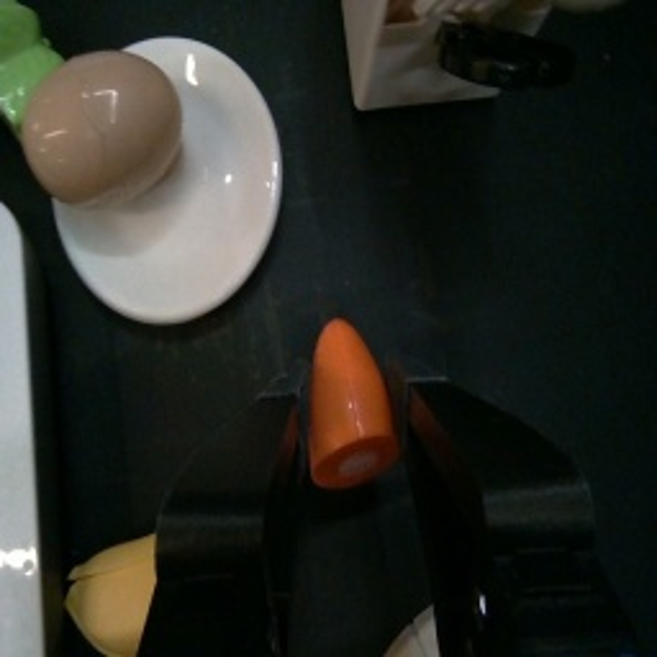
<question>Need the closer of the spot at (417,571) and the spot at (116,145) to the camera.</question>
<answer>the spot at (116,145)</answer>
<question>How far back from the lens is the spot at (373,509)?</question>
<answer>17.7 cm</answer>
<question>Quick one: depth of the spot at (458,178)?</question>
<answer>20.3 cm</answer>
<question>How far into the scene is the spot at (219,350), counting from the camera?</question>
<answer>17.9 cm</answer>
